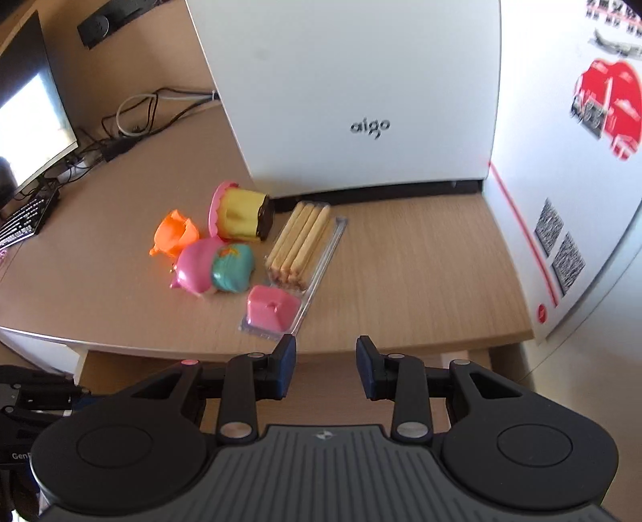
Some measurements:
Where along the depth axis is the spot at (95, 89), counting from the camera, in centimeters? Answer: 44.9 centimetres
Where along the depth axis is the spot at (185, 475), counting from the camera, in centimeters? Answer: 4.1 centimetres
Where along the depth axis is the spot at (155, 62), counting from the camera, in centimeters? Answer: 43.0 centimetres
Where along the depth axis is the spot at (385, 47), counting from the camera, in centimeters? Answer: 16.9 centimetres
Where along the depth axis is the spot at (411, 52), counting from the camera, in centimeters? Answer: 17.0 centimetres
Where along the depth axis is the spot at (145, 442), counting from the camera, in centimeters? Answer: 4.6 centimetres
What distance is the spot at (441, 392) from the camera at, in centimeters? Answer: 8.9 centimetres
